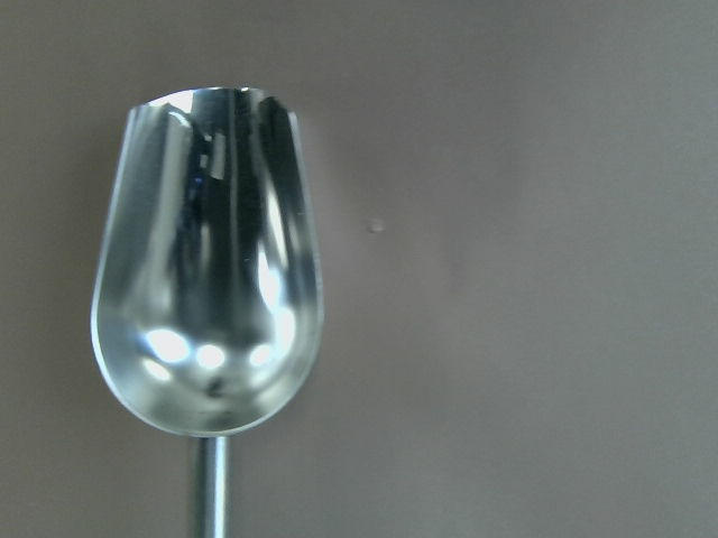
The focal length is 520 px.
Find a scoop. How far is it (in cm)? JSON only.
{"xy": [208, 311], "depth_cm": 25.0}
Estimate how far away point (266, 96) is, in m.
0.241
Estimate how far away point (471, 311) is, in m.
0.257
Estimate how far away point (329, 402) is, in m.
0.272
